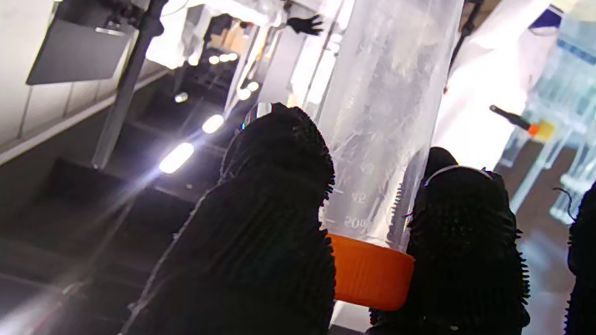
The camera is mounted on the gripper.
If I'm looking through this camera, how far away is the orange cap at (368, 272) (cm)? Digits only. 11.0
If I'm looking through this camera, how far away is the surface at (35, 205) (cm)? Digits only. 496.6
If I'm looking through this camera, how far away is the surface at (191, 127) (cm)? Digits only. 555.4
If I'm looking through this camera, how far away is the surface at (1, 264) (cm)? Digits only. 387.2
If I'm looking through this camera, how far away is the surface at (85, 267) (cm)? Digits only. 419.5
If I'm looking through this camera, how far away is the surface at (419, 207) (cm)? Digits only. 12.2
